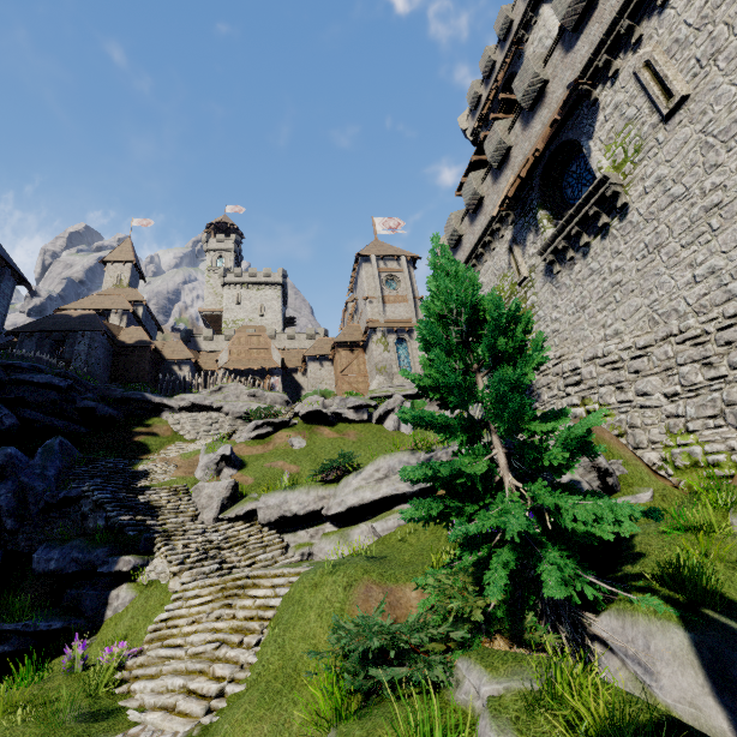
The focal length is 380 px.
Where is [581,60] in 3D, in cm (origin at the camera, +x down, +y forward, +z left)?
(-1157, 1440, -799)

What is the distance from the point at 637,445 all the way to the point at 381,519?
831 cm

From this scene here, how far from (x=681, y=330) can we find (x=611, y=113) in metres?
8.30

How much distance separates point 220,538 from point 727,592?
1394cm

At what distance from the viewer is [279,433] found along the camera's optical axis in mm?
23579

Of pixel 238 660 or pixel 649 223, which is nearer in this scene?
pixel 238 660

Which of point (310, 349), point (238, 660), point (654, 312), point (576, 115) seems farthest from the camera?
point (310, 349)

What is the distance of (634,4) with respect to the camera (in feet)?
40.4

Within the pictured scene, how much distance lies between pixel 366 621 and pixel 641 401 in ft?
36.0

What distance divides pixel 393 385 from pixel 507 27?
27942 millimetres

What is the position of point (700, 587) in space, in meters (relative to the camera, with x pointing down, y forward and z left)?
(3.21, 5.72, -4.87)

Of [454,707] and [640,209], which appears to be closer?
[454,707]

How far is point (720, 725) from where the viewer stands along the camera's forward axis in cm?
461

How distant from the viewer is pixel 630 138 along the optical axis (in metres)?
13.0

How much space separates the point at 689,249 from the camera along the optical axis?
37.0ft

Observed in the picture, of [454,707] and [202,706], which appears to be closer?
[454,707]

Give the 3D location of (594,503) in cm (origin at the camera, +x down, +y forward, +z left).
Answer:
(196, 563, -328)

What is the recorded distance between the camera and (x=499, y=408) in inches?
256

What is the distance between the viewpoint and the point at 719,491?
28.4 feet

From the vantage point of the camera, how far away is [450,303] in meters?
7.84

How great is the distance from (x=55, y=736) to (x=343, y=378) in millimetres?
32727

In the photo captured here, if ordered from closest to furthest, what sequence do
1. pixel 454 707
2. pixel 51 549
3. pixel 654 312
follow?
pixel 454 707 < pixel 654 312 < pixel 51 549

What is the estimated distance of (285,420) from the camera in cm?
2417
